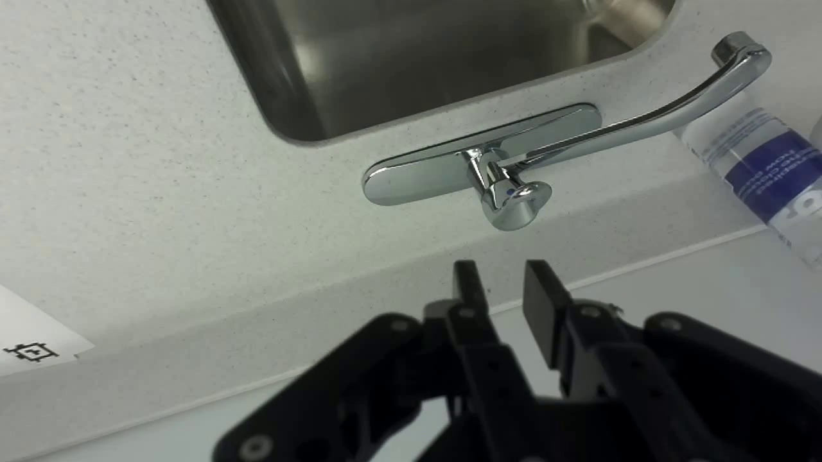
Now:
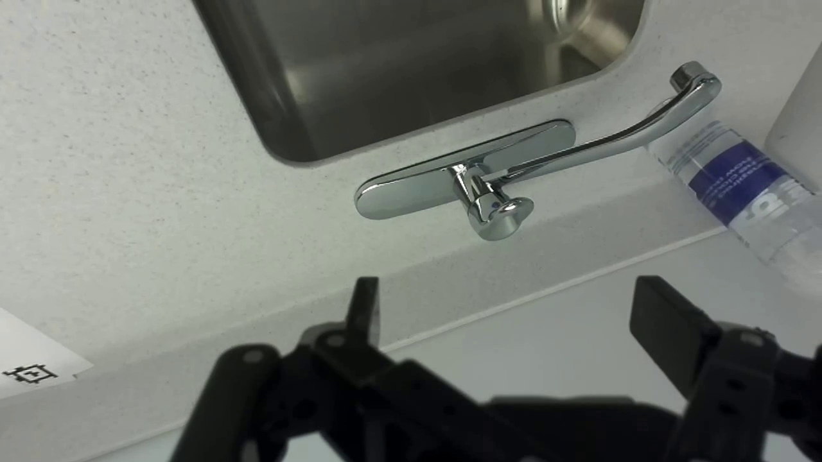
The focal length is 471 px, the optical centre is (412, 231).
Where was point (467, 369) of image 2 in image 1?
hidden
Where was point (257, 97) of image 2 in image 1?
[263, 73]
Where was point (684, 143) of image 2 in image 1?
[721, 134]
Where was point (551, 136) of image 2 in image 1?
[574, 120]
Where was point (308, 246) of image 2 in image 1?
[313, 231]
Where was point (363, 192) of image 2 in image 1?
[371, 176]
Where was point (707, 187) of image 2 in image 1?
[745, 182]
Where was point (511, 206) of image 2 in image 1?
[526, 191]
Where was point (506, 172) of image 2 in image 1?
[524, 157]
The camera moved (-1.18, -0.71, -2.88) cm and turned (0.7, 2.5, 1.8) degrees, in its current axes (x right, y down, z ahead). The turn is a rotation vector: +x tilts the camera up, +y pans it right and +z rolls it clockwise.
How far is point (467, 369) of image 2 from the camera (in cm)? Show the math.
Same point in image 1: hidden, so can't triangulate
Estimated depth ≈ 52.6 cm
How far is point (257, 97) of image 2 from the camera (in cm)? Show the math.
Same point in image 1: (263, 73)
Lens distortion: small
Without the rotation = (263, 73) rotated by (-0.7, -2.5, -1.8) degrees = (236, 82)
Disparity in x = 236 - 257 = -21 px
Pixels from centre = 236 - 412 = -176 px
Depth = (focal length × move right - pixels from centre × move ahead) / disparity = (471 × (-1.18) - (-176) × (-2.88)) / (-21) = (-555.78 - 506.88) / (-21) = -1062.66 / (-21) = 50.6 cm
